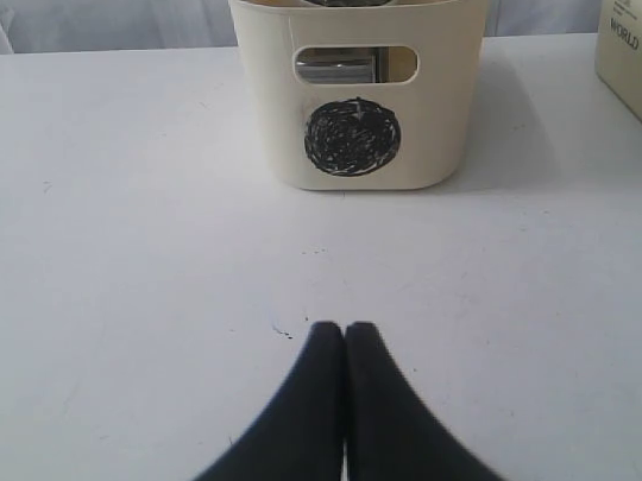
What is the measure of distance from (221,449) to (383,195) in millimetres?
227

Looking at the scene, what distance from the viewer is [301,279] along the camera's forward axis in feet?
1.207

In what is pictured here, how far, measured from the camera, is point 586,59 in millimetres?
608

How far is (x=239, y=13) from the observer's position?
362 millimetres

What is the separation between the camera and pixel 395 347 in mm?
321

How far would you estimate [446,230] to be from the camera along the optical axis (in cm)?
39.9

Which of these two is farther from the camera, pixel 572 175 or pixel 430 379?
pixel 572 175

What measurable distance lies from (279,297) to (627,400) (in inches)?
7.53

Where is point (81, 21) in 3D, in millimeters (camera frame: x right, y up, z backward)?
(-303, 277, -741)

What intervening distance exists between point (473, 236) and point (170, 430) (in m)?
0.224

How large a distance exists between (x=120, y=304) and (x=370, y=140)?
19.4 centimetres

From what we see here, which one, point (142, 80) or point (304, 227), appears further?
point (142, 80)

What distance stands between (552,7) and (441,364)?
569 millimetres

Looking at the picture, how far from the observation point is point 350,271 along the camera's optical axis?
372 mm

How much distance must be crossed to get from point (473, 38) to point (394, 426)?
33.8 centimetres

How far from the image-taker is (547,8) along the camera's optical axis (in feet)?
2.304

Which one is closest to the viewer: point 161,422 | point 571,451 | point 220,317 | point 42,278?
point 571,451

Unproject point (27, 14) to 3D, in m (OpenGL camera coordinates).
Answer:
(-0.367, 0.283, -0.736)

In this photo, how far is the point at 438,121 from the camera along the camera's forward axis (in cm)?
39.7

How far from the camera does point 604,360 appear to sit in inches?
12.08

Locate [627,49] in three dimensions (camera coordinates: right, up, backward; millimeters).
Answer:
(264, 165, -496)

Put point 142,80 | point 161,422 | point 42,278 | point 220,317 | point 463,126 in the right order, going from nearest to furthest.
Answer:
1. point 161,422
2. point 220,317
3. point 42,278
4. point 463,126
5. point 142,80

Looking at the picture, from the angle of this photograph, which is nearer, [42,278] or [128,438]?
[128,438]
